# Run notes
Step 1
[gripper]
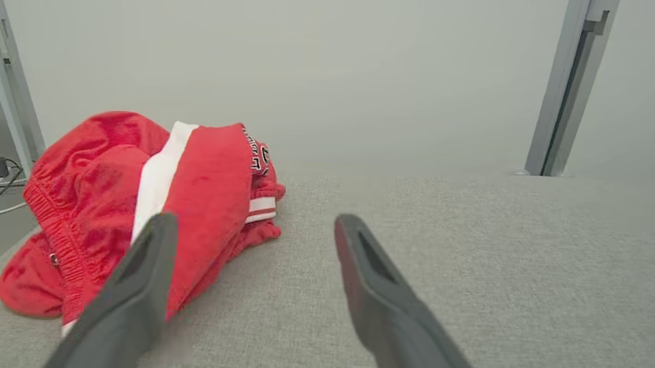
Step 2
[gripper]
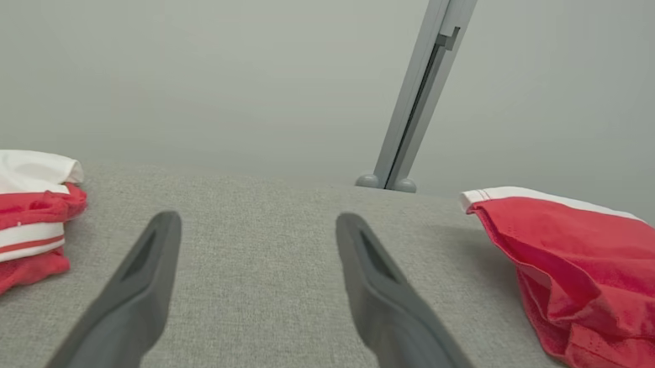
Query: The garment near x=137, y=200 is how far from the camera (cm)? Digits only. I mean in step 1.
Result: 24.3
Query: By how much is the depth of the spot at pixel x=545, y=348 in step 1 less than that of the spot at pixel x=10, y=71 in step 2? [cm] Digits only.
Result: 32.0
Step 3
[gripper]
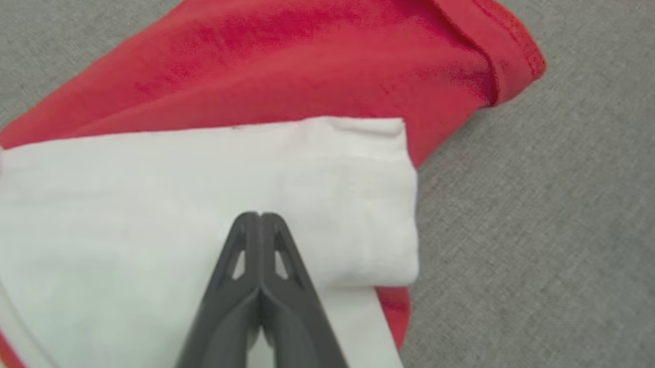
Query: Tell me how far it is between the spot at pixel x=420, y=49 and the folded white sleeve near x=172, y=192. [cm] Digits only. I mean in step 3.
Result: 8.9
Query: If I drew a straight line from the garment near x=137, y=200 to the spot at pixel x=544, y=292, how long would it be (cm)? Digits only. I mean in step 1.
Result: 26.8
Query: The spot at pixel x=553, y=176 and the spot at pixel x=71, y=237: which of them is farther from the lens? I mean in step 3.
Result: spot at pixel x=553, y=176
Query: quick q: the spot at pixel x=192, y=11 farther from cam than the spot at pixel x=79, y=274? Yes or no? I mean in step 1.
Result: Yes.
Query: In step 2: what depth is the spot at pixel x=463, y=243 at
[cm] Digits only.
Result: 35.6
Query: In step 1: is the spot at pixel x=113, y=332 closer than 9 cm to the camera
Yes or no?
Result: Yes.
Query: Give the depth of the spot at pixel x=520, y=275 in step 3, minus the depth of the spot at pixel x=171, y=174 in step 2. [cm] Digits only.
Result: -23.3
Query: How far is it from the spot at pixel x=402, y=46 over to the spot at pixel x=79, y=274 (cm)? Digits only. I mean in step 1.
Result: 59.0
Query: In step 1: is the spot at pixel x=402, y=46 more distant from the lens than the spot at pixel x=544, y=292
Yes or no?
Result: Yes.
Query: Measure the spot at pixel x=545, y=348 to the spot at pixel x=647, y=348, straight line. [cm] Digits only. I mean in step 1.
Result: 5.7
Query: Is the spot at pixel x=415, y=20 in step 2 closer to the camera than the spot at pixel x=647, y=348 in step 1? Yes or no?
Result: No.
